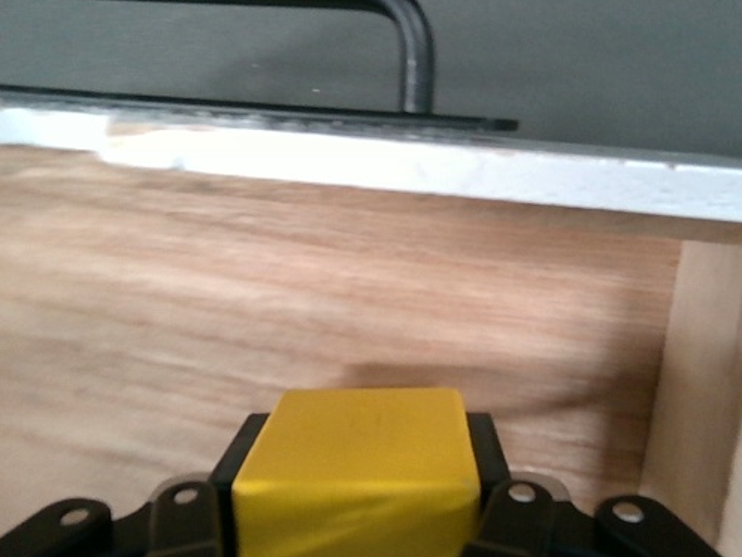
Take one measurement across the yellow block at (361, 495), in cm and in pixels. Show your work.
Real size ≈ 4.6 cm
Edges: (233, 495), (478, 495)
Size in the image = 478 - 233 = 245 px
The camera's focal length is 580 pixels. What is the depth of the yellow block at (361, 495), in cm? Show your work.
Distance = focal length × real size / size in the image = 580 × 4.6 / 245 = 10.9 cm
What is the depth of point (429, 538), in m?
0.110
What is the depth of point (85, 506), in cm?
11.0
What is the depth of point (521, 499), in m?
0.113
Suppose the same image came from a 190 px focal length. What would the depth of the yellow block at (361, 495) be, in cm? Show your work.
Distance = focal length × real size / size in the image = 190 × 4.6 / 245 = 3.6 cm
